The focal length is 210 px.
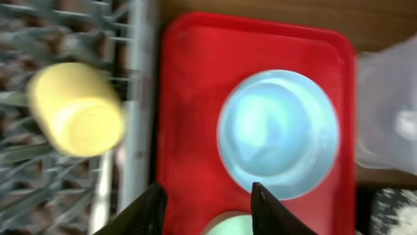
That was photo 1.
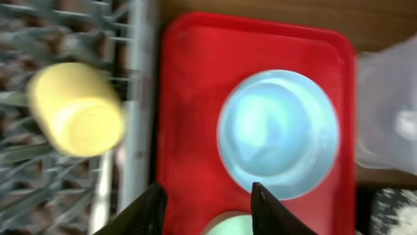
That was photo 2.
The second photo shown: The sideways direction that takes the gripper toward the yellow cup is left.
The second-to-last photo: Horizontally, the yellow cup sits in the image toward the left.
